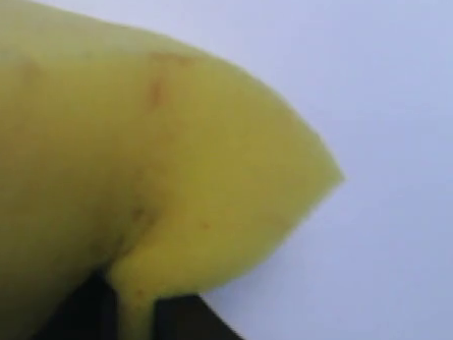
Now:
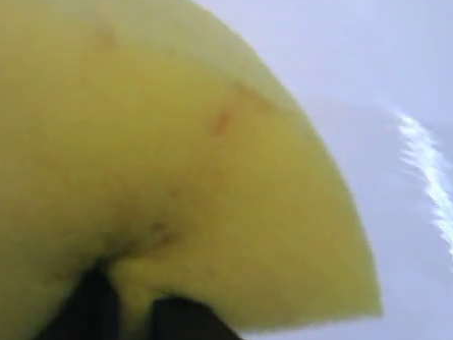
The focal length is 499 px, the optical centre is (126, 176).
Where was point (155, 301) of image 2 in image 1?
on the gripper
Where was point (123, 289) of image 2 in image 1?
on the gripper
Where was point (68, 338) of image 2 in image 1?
on the gripper
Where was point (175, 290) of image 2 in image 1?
on the gripper
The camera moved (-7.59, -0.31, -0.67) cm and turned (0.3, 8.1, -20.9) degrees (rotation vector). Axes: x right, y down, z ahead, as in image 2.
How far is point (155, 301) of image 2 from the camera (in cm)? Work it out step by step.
Match in image 1: it moves with the camera, so can't triangulate
Estimated depth ~ 9.1 cm
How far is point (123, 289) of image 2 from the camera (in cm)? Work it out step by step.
Match in image 1: it moves with the camera, so can't triangulate
Estimated depth ~ 9.8 cm
